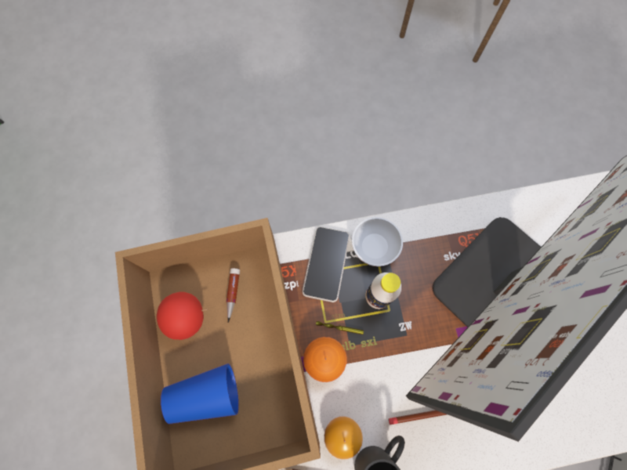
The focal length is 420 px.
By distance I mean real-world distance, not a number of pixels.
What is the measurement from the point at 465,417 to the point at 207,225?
154.9cm

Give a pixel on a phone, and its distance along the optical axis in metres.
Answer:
(326,264), 0.800 metres

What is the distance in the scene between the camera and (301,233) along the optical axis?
828 millimetres

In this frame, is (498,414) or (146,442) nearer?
(498,414)

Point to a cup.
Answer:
(201, 396)

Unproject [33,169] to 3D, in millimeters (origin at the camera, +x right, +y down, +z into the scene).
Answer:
(-1266, -296, 1879)

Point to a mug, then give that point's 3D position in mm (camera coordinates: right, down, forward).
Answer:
(379,455), at (102, 339, 638)

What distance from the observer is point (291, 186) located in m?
1.851

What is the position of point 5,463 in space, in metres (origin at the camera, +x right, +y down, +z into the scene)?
(-1.130, 0.839, 1.528)

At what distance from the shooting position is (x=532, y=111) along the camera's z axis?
195.9 cm

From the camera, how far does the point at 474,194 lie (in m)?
1.835

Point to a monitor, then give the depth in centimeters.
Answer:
(529, 312), 47.5 centimeters

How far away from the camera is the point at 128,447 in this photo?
1.541 metres

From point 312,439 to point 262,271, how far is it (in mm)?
315

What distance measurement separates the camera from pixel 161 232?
70.43 inches

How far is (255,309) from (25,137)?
70.09 inches

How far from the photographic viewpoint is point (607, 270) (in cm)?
38.7

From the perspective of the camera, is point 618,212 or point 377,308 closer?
point 618,212

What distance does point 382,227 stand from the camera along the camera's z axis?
0.813 m

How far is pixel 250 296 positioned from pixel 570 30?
2240 millimetres

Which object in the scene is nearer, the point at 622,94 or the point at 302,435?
the point at 302,435
